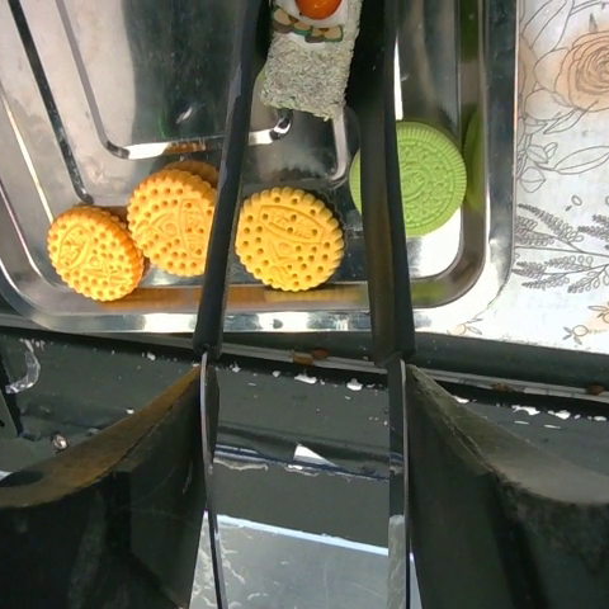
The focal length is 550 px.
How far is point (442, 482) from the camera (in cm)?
10.0
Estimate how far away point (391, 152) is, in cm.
13.4
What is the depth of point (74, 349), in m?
0.312
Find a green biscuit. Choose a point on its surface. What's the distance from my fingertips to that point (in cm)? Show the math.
Where the fingertips would meet: at (307, 378), depth: about 14.9 cm
Green biscuit: at (429, 157), depth: about 20.6 cm
Forward = object depth - fingertip depth = 20.6 - 14.9 = 5.7 cm
Right of the fingertips: about 4.6 cm
Down from the fingertips: about -7.6 cm
Distance = sqrt(forward^2 + right^2 + down^2) = sqrt(5.7^2 + 4.6^2 + (-7.6)^2) = 10.6 cm
